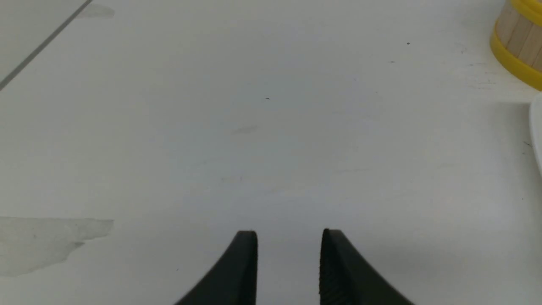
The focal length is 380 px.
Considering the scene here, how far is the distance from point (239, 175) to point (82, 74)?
234 mm

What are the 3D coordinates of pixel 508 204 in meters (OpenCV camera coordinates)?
(0.165, 0.033, 0.270)

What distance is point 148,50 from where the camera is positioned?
1.460 feet

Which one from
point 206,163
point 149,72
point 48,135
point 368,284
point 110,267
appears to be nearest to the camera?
point 368,284

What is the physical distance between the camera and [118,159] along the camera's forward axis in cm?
31.5

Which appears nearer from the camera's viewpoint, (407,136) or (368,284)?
(368,284)

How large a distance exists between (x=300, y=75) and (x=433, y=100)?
5.22 inches

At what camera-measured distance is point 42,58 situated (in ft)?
1.44

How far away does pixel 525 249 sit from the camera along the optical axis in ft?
0.80

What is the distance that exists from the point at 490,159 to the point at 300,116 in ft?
0.52

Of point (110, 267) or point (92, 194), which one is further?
point (92, 194)

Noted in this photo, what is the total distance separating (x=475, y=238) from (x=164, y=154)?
0.24 metres

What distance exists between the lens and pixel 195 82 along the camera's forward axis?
0.40 metres

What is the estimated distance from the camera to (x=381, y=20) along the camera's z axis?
0.48 metres

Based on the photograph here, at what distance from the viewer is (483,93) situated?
36.5cm

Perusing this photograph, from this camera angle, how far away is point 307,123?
34.1 centimetres

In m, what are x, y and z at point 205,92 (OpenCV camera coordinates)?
(-0.068, -0.064, 0.381)

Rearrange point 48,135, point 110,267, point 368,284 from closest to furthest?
1. point 368,284
2. point 110,267
3. point 48,135

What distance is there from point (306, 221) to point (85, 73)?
0.985ft

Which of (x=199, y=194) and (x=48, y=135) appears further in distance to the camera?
(x=48, y=135)

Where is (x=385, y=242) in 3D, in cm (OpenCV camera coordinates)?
(7.4, 5.6, 25.1)

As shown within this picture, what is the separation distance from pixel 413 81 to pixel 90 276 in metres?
0.33

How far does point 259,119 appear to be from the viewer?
0.35 meters
